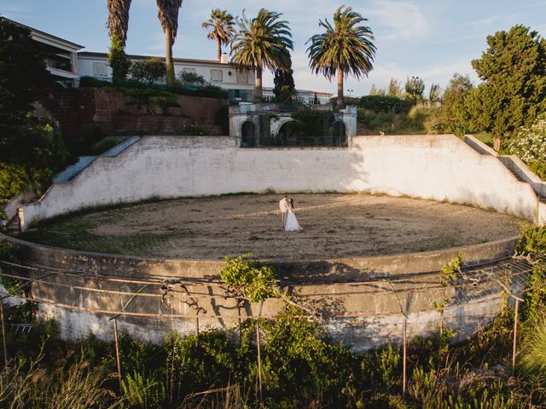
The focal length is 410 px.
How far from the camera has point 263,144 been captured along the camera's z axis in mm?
22531

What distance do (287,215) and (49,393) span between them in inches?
323

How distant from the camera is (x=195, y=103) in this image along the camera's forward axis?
2466cm

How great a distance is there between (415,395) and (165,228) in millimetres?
9946

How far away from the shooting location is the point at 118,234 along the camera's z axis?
13430mm

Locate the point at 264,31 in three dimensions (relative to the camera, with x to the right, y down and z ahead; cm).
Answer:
(-63, -1227, 2870)

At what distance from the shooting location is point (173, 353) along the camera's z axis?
7824mm

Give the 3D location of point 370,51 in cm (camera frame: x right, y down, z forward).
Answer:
(705, -1104, 2930)

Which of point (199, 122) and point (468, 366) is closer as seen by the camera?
point (468, 366)

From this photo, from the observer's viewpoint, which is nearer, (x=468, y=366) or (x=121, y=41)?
(x=468, y=366)

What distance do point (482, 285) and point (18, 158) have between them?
14.9 meters

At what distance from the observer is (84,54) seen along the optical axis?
34844 mm

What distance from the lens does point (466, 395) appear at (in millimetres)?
6793

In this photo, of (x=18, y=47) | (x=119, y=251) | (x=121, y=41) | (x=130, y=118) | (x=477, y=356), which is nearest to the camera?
(x=477, y=356)

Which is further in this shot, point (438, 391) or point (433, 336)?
point (433, 336)

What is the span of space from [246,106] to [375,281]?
742 inches

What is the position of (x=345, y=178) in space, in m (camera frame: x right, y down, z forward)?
(3.85, -1.39, 21.72)

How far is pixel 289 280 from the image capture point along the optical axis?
7832 mm

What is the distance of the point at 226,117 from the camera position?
2589 cm

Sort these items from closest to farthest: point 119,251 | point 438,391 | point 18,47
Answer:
point 438,391
point 119,251
point 18,47

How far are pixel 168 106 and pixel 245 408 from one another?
1968cm

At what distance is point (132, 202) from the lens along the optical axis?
1912 centimetres

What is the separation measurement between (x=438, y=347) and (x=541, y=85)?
1500cm
